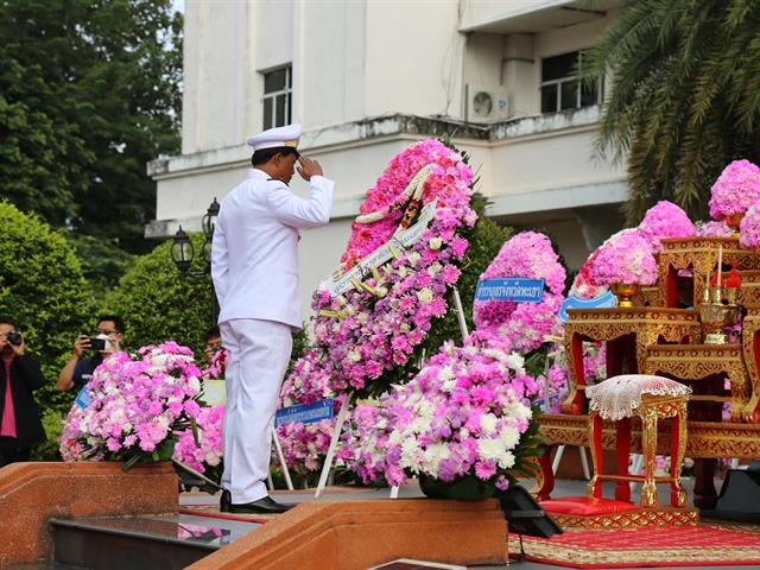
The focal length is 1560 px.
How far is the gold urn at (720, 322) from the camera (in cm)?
963.3
